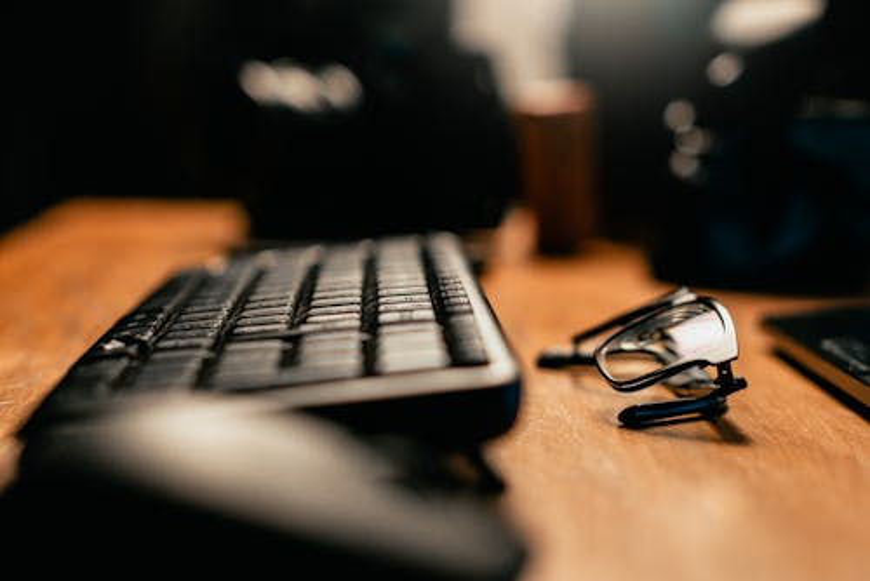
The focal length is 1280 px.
What is the longest measurement of the eyeglass lens at (662, 341)? Round it.

Somewhere around 5 centimeters.

